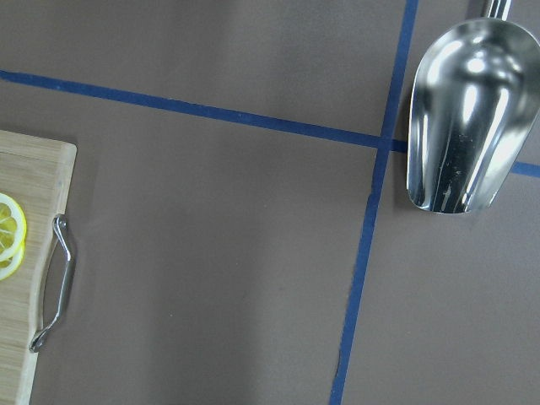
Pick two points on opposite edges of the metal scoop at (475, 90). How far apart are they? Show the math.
Actual span: about 14.5 cm
Edges: (470, 210), (479, 18)
Apparent span = sqrt((479 - 470)^2 + (210 - 18)^2) = 192 px
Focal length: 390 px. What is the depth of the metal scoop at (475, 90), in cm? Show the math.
Depth = focal length * actual span / apparent span = 390 * 14.5 / 192 = 29.5 cm
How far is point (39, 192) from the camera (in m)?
0.329
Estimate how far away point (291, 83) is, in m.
0.338
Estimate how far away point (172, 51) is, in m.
0.342
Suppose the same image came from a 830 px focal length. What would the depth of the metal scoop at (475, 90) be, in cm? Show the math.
Depth = focal length * actual span / apparent span = 830 * 14.5 / 192 = 62.7 cm
